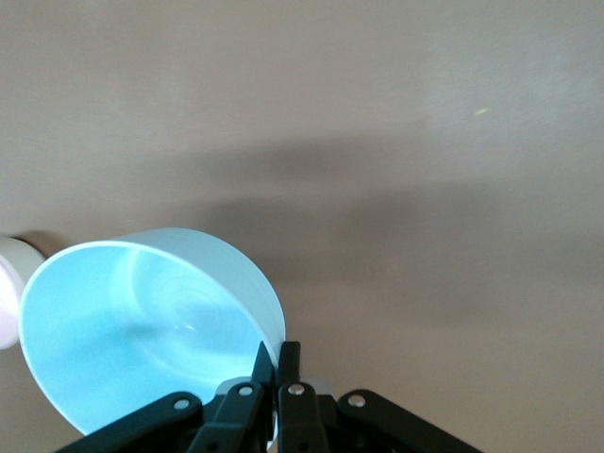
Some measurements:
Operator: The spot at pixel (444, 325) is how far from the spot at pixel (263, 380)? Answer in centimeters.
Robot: Around 22.8 cm.
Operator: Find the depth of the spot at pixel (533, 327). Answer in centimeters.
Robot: Its depth is about 29.0 cm.
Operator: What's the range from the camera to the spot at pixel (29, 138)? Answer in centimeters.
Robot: 36.9 cm from the camera.
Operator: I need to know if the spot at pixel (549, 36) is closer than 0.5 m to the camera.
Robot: yes
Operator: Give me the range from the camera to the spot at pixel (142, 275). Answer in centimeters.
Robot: The spot at pixel (142, 275) sits about 19.1 cm away.
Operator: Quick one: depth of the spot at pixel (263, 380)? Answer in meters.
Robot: It's about 0.128 m away.
